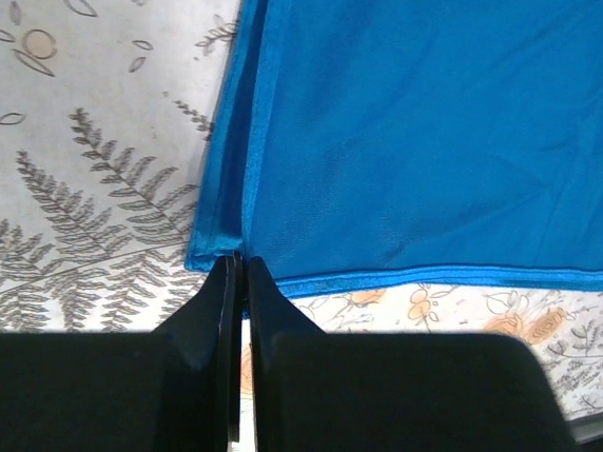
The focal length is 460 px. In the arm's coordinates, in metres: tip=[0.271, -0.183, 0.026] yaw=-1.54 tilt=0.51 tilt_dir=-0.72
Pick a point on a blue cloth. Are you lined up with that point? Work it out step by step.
Blue cloth: at (453, 145)
Spot straight below the gripper: (229, 238)
Offset right in the image ≈ 0.094 m
Offset up in the image ≈ 0.022 m
Image right, in the arm's axes = (cos(yaw), sin(yaw)) = (cos(-1.54), sin(-1.54)) = (0.031, -1.000)
Image up, in the arm's axes = (-sin(yaw), cos(yaw)) = (1.000, 0.031)
Move = offset right · image right + offset up · image up = 0.094 · (0.031, -1.000) + 0.022 · (1.000, 0.031) = (0.025, -0.093) m
Target = tip + move = (0.271, -0.183) + (0.025, -0.093) = (0.296, -0.276) m
Distance to move = √(0.025² + (-0.093)²) = 0.096 m
Lined up (within 0.02 m)? 0.096 ≥ 0.02, so no
